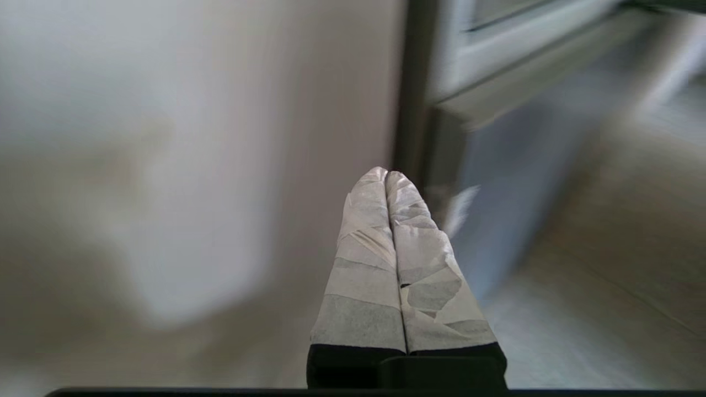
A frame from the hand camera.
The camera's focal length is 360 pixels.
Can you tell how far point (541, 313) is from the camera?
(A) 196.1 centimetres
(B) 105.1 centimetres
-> B
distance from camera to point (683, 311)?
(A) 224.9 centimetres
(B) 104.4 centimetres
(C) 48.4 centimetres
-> B
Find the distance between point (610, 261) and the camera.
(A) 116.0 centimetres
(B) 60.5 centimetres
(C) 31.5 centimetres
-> A
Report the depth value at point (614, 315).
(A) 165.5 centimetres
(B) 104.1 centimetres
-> B
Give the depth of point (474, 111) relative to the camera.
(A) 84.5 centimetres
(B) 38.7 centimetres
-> B
